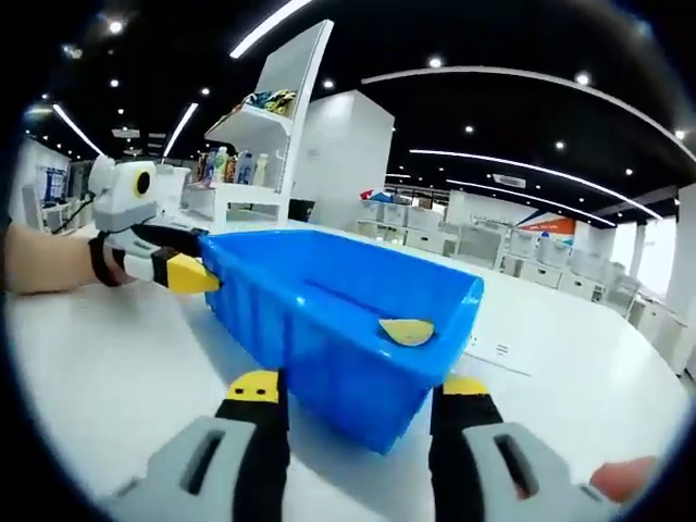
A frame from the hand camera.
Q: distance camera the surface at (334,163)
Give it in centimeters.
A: 265.4
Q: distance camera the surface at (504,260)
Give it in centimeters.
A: 185.2
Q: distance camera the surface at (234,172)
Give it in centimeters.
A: 117.2
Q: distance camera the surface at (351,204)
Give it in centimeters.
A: 296.3
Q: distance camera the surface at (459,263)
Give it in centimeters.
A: 72.2
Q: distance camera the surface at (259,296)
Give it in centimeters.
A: 11.9
